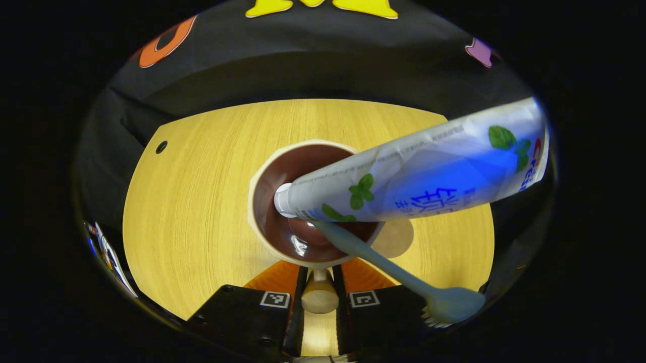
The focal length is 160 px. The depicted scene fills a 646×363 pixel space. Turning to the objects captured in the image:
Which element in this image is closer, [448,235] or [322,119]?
[448,235]

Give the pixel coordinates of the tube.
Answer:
(414, 176)

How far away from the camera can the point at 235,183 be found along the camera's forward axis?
33.6 cm

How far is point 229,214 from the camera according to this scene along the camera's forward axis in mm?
308

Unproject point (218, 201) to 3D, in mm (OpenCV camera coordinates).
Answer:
(-237, 40, 318)

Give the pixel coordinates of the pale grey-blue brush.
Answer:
(393, 271)

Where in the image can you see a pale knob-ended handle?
(319, 295)

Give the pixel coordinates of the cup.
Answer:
(270, 225)

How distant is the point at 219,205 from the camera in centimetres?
31.5

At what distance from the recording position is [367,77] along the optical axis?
37.8 cm

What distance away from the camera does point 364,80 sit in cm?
39.1

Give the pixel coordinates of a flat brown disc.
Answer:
[396, 240]

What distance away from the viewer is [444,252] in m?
0.272

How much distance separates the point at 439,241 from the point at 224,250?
48.8 cm

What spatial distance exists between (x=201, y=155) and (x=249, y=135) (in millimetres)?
162

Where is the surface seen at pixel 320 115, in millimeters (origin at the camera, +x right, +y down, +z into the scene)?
(0, -225, 414)

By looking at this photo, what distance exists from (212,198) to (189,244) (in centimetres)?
15.5

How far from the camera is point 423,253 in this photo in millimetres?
277

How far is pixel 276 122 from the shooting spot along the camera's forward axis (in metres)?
0.403

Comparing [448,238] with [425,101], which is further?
[425,101]

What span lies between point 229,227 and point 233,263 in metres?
0.091
